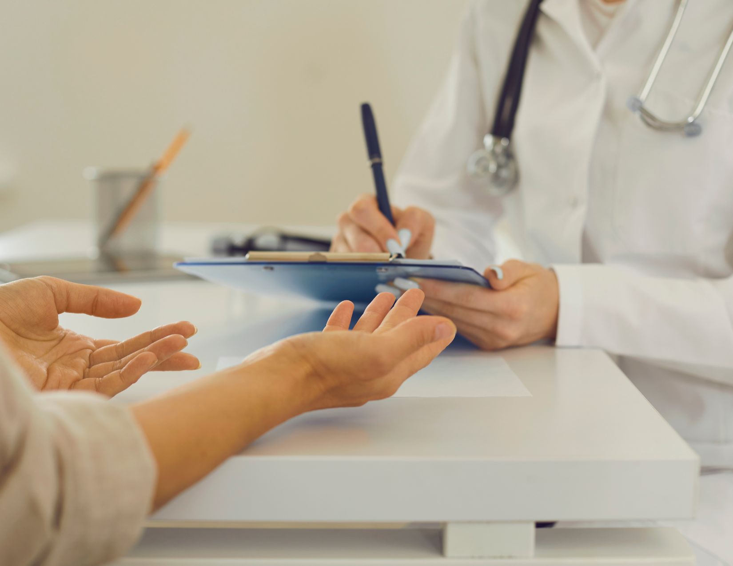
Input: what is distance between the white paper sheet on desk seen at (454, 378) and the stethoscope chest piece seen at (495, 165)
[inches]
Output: Straight line: 16.6 inches.
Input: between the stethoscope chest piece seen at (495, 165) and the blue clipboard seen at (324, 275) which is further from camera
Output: The stethoscope chest piece lies farther out.
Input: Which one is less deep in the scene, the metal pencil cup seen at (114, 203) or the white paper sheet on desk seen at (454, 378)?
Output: The white paper sheet on desk is nearer the lens.
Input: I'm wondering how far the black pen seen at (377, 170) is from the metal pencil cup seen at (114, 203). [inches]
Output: About 17.9 inches apart.
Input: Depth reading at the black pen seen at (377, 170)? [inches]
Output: It's about 41.6 inches away.
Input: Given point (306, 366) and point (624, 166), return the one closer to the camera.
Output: Point (306, 366), I think.
